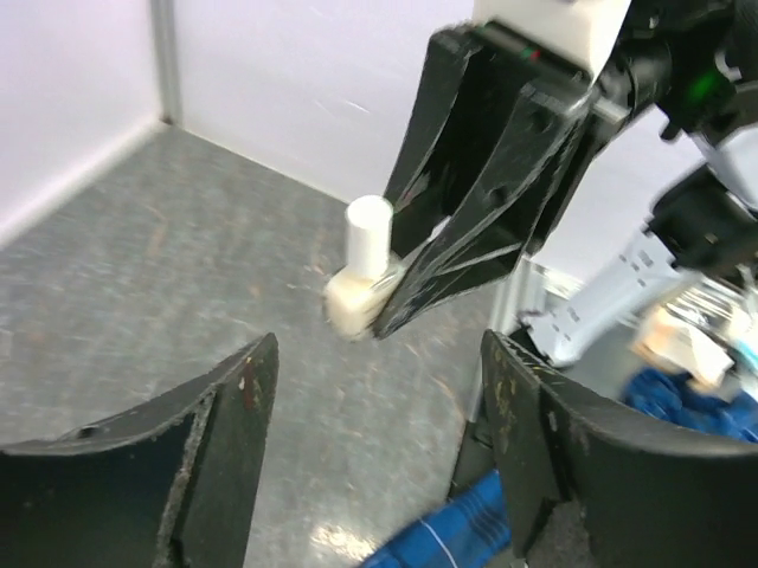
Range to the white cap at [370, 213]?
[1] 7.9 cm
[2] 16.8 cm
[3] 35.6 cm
[2] 16.8 cm
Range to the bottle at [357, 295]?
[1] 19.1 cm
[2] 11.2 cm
[1] 19.1 cm
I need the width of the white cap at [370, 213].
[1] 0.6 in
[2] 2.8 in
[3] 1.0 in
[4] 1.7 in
[1] 0.6 in
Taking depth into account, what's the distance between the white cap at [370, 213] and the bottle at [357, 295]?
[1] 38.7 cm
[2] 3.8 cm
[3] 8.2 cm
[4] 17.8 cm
[2] 3.8 cm
